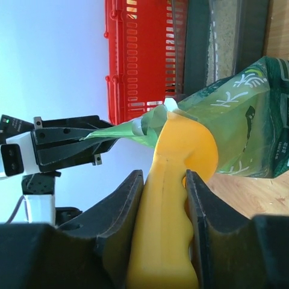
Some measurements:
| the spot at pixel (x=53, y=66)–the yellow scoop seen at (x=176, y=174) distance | 887 mm |
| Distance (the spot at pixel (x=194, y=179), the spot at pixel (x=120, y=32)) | 567 mm |
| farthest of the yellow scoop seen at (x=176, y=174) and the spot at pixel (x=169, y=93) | the spot at pixel (x=169, y=93) |
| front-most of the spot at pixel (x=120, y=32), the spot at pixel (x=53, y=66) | the spot at pixel (x=120, y=32) |
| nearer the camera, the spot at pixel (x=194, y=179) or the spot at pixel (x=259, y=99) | the spot at pixel (x=194, y=179) |
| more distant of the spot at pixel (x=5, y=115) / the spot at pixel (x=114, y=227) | the spot at pixel (x=5, y=115) |
